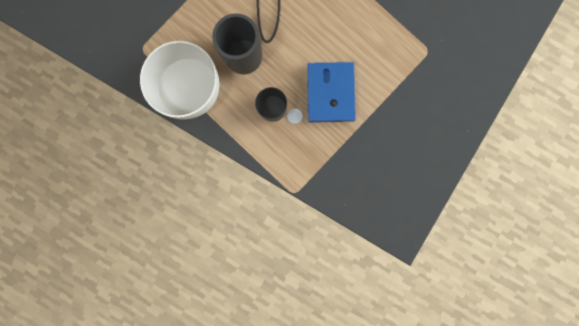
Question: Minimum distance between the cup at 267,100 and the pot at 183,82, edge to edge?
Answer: Around 6.1 cm

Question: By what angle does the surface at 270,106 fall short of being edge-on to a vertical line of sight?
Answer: Around 90 degrees

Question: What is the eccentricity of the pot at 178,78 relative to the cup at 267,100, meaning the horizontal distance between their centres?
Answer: Around 14.3 cm

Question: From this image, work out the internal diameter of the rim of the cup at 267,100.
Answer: Around 4.7 cm

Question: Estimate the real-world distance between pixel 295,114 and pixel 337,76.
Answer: Around 9.0 cm

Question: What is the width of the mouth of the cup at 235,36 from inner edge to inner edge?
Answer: Around 5.6 cm

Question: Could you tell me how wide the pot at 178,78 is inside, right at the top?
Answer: Around 11.0 cm

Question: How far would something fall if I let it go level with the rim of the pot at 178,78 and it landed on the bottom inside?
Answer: Around 5.6 cm

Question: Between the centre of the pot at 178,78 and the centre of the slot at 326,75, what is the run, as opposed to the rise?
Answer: Around 22.4 cm

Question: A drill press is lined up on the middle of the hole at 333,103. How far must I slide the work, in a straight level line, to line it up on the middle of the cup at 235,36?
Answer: Around 16.5 cm

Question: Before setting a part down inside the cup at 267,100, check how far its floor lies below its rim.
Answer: Around 4.5 cm

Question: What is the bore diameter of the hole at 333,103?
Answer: Around 1.3 cm

